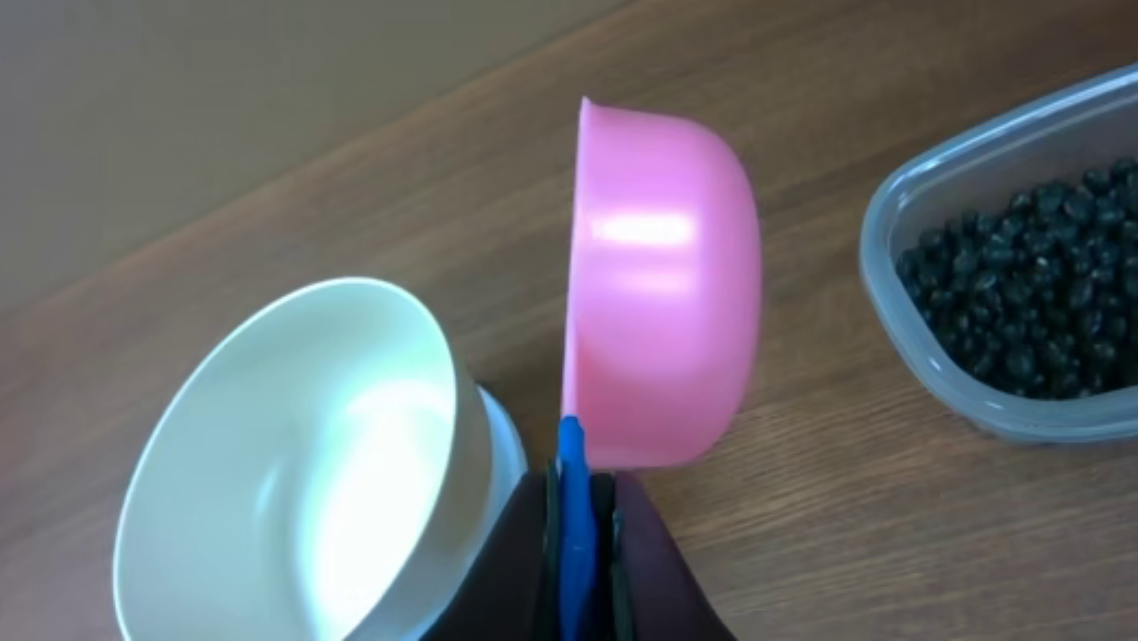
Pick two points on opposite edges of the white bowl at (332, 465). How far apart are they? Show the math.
Real span ≈ 17.0 cm
Edge pixels: (142, 460), (524, 460)
Span in pixels = 524 - 142 = 382 px
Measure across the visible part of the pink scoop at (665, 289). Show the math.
Real span ≈ 2.8 cm
Edge pixels: (569, 283), (758, 295)
Span in pixels = √((758 - 569)² + (295 - 283)²) = 189 px
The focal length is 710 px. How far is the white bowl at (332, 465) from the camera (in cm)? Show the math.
Distance from the camera = focal length · real span / span in pixels = 710 · 17.0 / 382 = 31.6 cm
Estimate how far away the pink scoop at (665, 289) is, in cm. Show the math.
Distance from the camera = focal length · real span / span in pixels = 710 · 2.8 / 189 = 10.5 cm
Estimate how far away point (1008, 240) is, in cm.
26.6
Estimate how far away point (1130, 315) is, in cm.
22.7
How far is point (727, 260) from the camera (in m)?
0.102
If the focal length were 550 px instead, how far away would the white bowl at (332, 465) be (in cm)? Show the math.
Distance from the camera = focal length · real span / span in pixels = 550 · 17.0 / 382 = 24.5 cm
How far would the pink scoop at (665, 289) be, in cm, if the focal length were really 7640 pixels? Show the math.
Distance from the camera = focal length · real span / span in pixels = 7640 · 2.8 / 189 = 113.2 cm
